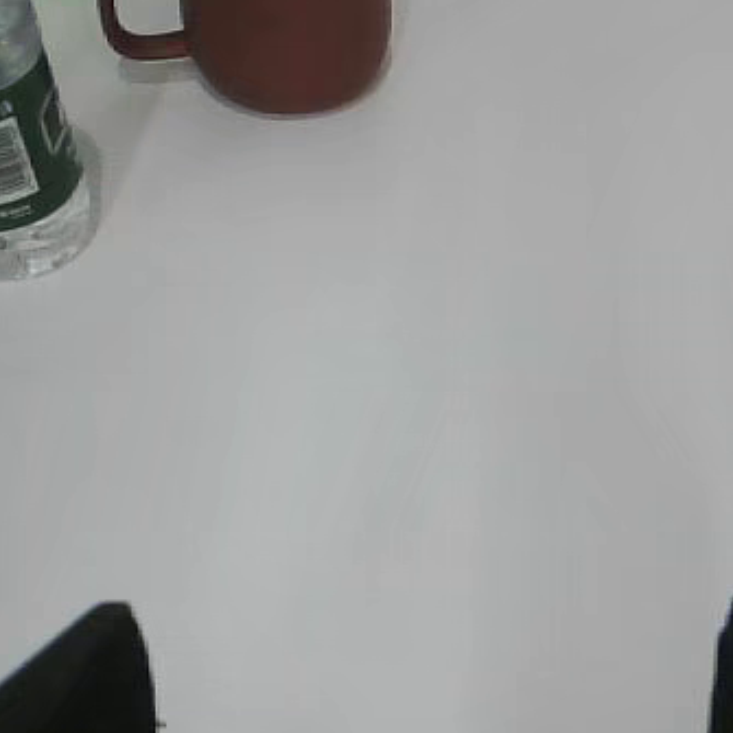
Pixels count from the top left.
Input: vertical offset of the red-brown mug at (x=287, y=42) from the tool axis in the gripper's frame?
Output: It's 5 cm up in the gripper's frame.
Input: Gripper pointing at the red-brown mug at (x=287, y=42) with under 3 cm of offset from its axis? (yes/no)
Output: no
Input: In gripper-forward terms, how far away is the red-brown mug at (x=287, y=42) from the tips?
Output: Around 30 cm to go.
